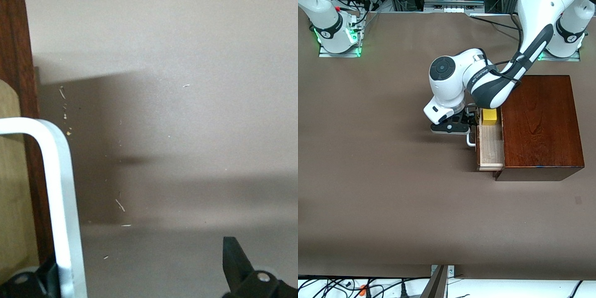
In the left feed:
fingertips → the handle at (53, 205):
8 centimeters.
